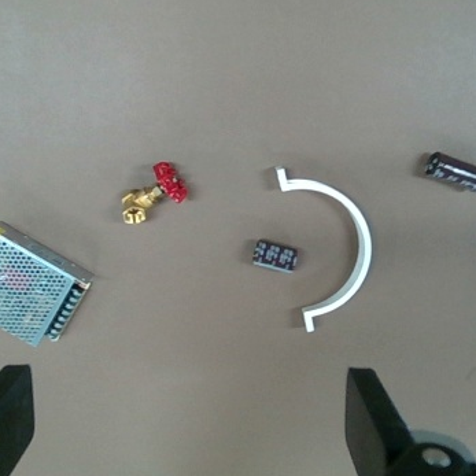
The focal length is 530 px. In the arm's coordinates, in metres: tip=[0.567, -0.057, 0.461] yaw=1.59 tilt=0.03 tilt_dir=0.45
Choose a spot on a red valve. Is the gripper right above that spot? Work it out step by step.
Red valve: at (170, 183)
Where the gripper would land: (209, 203)
Gap right in the picture ≈ -0.042 m
Gap up in the picture ≈ 0.029 m
Picture right, in the arm's axes = (cos(yaw), sin(yaw)) = (cos(1.59), sin(1.59)) = (-0.019, 1.000)
Picture up, in the arm's axes = (-sin(yaw), cos(yaw)) = (-1.000, -0.019)
Move = gap right × picture right + gap up × picture up = -0.042 × (-0.019, 1.000) + 0.029 × (-1.000, -0.019) = (-0.028, -0.043) m
Goal = tip + move = (0.567, -0.057) + (-0.028, -0.043) = (0.539, -0.100) m
Length of the move = √((-0.028)² + (-0.043)²) = 0.051 m
Lined up (within 0.02 m)? 0.051 ≥ 0.02, so no
